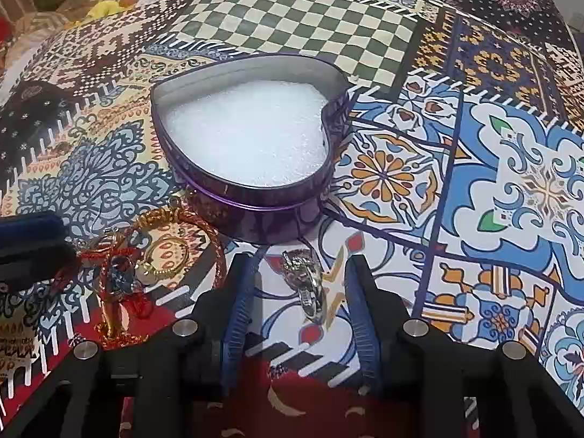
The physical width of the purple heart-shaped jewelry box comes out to 8.0 cm.
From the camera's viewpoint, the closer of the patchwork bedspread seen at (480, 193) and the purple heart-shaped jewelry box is the purple heart-shaped jewelry box.
